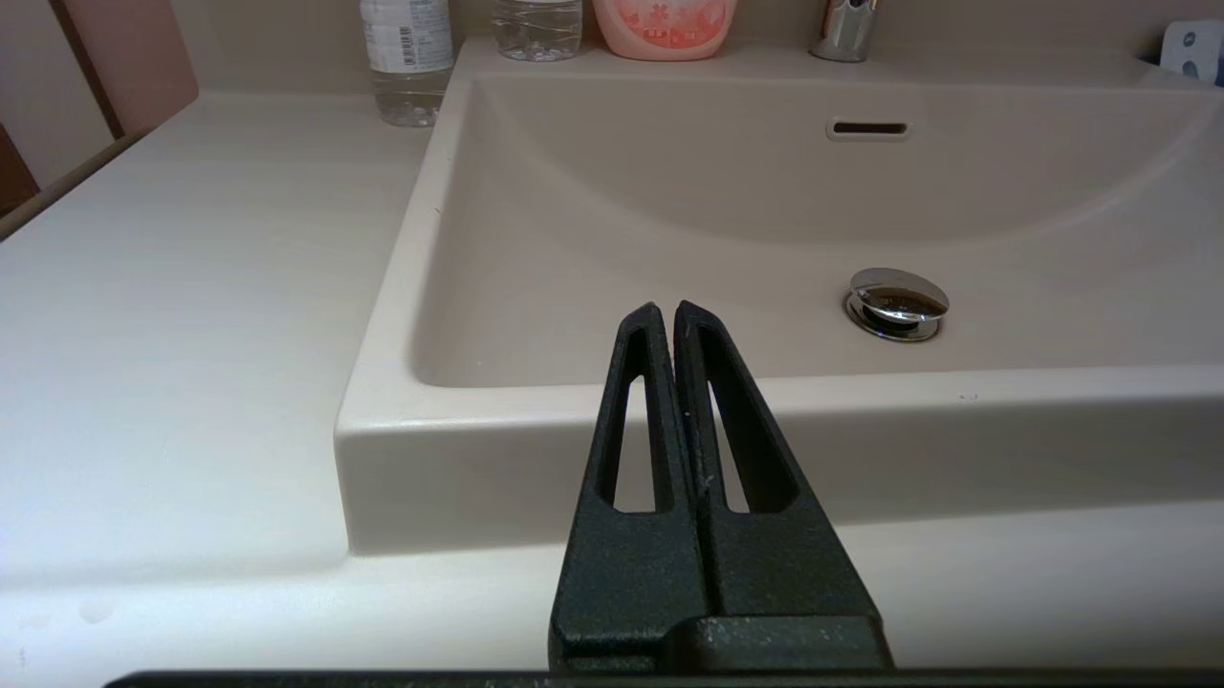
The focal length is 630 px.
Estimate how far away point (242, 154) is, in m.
0.415
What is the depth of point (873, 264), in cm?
47.2
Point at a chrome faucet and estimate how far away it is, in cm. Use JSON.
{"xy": [843, 32], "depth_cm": 47.6}
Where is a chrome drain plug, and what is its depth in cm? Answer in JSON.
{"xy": [894, 299], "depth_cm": 41.7}
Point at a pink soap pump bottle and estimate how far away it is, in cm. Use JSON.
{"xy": [656, 30], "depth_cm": 44.4}
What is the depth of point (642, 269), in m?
0.419
